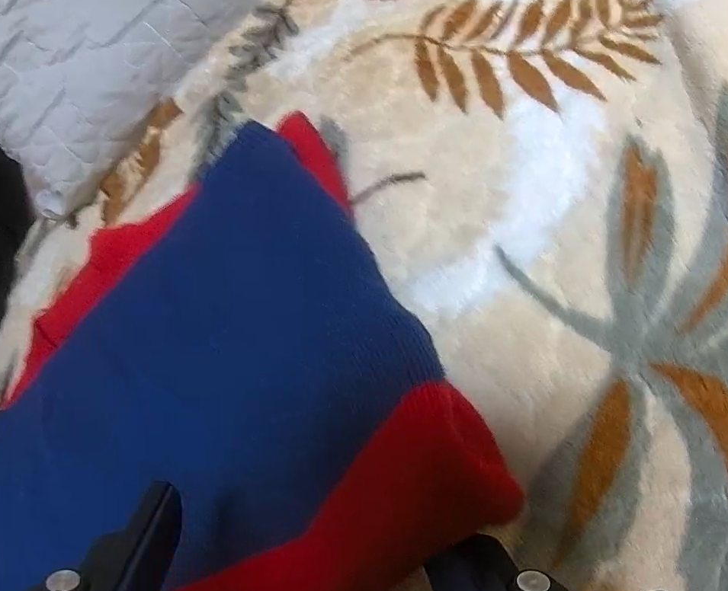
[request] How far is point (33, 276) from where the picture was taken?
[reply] 17 in, roughly.
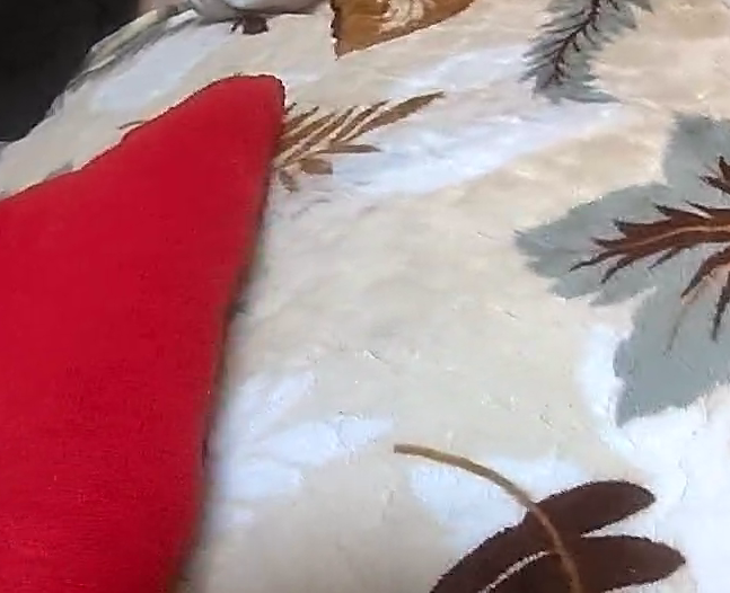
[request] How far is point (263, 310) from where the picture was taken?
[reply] 9 in, roughly.
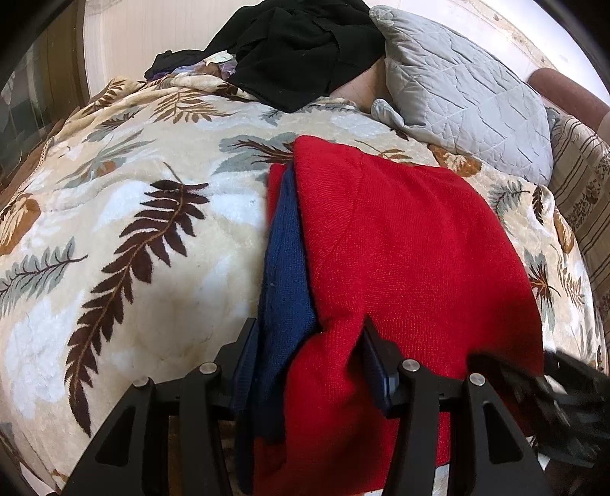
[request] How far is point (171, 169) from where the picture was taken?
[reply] 8 in, roughly.
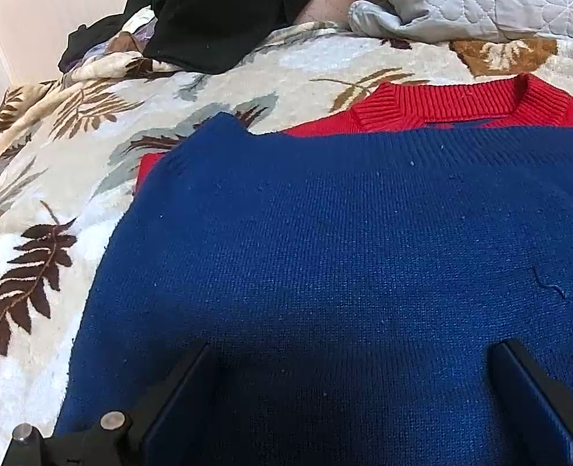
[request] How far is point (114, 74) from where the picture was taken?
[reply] 16 in, roughly.
